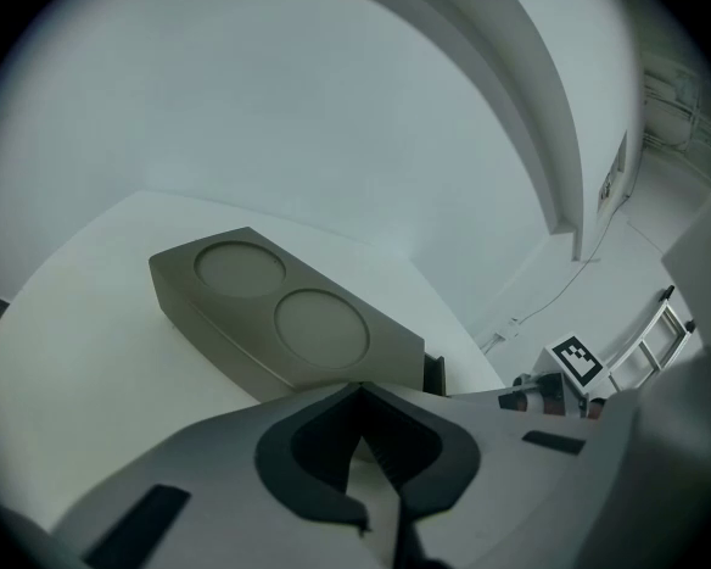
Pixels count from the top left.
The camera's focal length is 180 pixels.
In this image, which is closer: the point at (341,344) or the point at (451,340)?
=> the point at (341,344)
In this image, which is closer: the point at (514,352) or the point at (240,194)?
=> the point at (240,194)
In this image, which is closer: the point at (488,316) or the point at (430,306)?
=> the point at (430,306)
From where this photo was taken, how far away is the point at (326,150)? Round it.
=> 35 cm
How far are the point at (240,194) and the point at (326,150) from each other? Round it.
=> 21 cm
